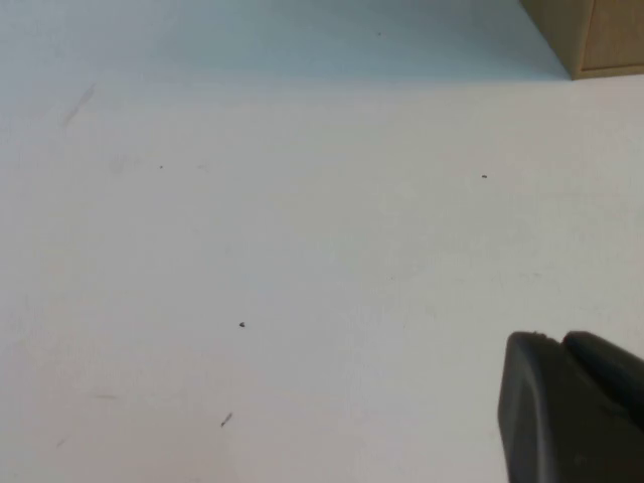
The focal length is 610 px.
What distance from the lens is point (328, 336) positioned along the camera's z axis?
0.743ft

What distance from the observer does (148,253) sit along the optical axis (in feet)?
0.872

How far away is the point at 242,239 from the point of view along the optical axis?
10.61 inches

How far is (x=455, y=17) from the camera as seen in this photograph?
40.7 cm

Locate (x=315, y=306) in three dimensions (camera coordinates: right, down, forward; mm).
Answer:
(-3, 23, 238)

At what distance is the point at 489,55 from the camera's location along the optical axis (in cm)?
36.4

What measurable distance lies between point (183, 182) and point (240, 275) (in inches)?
2.98

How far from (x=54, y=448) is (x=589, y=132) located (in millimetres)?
269

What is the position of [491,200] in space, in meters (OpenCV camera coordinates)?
(0.074, -0.021, 0.273)

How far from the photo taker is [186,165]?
12.38 inches

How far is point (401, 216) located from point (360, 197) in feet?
0.077

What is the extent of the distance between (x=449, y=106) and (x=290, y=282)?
0.481 feet

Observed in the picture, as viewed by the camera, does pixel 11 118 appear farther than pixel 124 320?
Yes

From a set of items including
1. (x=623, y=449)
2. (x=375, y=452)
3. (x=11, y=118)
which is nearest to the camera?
(x=623, y=449)

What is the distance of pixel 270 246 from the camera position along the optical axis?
0.265 m

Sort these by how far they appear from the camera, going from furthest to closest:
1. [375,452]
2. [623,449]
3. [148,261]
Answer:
[148,261]
[375,452]
[623,449]

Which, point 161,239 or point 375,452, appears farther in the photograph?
point 161,239

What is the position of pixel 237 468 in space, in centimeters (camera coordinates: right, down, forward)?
(-2.7, 6.9, 19.2)

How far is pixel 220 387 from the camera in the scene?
214mm

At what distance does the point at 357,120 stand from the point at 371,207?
0.074 meters

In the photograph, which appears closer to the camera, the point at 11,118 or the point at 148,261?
the point at 148,261

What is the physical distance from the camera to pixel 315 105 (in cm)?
34.6

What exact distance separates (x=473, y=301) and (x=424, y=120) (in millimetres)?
127
